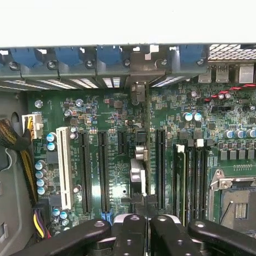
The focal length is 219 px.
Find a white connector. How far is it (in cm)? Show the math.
Pixel: (64, 165)
Edge pixels: (62, 126), (67, 209)
Size in the image = √((67 - 62)² + (209 - 126)²) = 83 px
True size ≈ 8.6 cm
Depth = focal length × true size / size in the image = 219 × 8.6 / 83 = 22.7 cm
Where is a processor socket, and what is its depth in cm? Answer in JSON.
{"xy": [242, 205], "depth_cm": 25.2}
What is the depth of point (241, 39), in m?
0.08
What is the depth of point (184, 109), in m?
0.23
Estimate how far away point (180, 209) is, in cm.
24.7
